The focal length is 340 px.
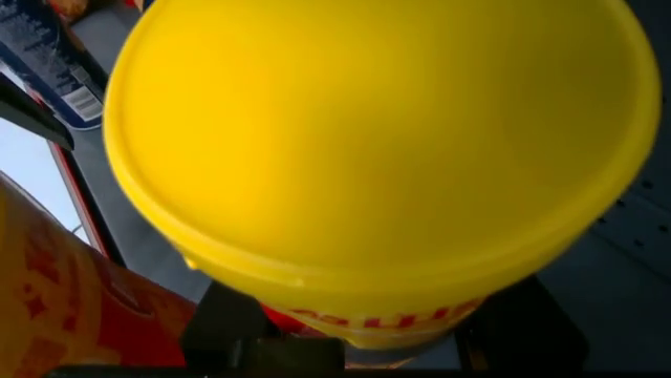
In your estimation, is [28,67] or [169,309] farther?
[28,67]

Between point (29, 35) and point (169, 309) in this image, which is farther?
point (29, 35)

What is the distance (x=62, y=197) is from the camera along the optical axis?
0.34 meters

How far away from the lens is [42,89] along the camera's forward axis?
1.070 feet

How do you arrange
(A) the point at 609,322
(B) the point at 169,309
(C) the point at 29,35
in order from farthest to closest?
(C) the point at 29,35
(A) the point at 609,322
(B) the point at 169,309

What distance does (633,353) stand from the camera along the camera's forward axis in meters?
0.21

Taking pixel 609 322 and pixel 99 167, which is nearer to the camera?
pixel 609 322

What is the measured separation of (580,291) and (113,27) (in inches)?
24.91

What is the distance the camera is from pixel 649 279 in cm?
22.8

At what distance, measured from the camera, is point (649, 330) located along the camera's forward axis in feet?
0.70

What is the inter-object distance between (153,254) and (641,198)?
1.134ft

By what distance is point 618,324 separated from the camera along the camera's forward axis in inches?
8.46

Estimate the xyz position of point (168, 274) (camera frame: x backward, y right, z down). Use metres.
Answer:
(-0.266, -0.128, 0.066)

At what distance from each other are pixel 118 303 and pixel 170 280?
0.612 feet

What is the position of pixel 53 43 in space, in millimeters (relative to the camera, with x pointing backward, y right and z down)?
(-306, -250, -131)

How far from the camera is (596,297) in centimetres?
22.5

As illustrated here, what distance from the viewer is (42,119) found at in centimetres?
18.4

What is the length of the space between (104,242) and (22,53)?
0.582 ft

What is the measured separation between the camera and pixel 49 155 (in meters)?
0.37

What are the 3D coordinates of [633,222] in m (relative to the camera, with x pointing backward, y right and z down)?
(-0.224, 0.197, 0.021)

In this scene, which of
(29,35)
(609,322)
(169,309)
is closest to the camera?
(169,309)

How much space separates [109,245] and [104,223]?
26mm

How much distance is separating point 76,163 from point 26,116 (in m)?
0.19
